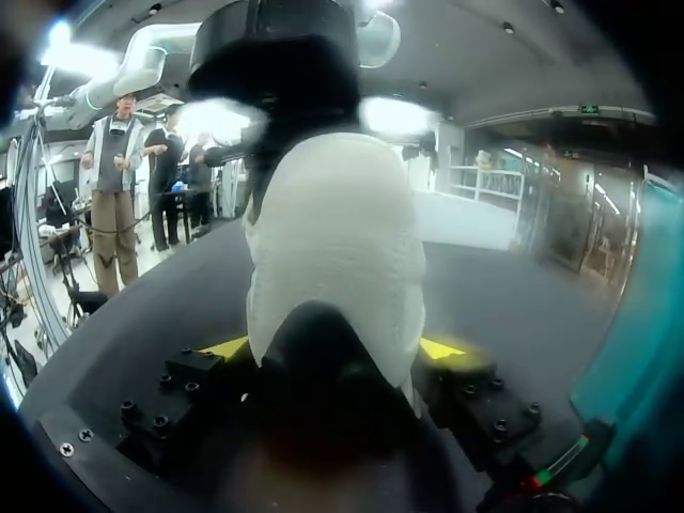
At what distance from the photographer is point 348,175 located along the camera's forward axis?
8.0cm

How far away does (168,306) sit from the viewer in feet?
0.529

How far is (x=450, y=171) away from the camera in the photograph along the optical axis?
4.185 meters

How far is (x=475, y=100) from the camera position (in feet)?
9.612

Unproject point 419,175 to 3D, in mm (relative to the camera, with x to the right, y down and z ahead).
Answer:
(1776, -1759, 4267)

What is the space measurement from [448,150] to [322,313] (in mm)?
5240

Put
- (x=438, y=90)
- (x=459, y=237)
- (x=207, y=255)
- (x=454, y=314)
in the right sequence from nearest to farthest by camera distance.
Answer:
1. (x=454, y=314)
2. (x=207, y=255)
3. (x=459, y=237)
4. (x=438, y=90)

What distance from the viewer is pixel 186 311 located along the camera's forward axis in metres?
0.159

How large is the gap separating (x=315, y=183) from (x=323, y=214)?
0.013 metres

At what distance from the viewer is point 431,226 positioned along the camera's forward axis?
417 mm

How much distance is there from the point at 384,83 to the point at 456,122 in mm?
1703

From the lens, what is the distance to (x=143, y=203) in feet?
9.142

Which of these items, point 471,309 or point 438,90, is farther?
point 438,90

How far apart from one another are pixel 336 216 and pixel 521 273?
40.1 cm

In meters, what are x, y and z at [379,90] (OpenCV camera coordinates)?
(0.909, -3.407, 3.538)

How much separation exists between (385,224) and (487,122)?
4917mm

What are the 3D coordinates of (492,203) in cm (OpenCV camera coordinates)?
(269.5, -96.0, 309.2)

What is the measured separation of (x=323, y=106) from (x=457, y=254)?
1.177 ft

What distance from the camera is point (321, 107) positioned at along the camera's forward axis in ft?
0.308

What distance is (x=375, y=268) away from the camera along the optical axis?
79 millimetres

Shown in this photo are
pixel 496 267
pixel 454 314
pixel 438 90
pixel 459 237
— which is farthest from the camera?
pixel 438 90

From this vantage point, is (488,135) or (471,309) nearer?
(471,309)

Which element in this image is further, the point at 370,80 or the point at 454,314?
the point at 370,80
